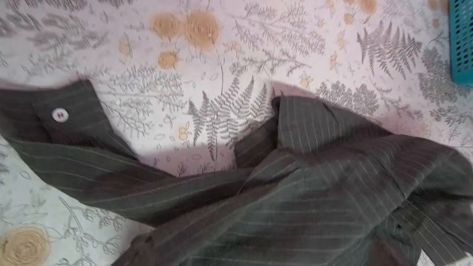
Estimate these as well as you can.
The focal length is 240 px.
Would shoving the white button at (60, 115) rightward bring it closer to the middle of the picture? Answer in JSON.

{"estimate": "yes"}

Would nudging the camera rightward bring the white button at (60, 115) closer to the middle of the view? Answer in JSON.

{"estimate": "no"}

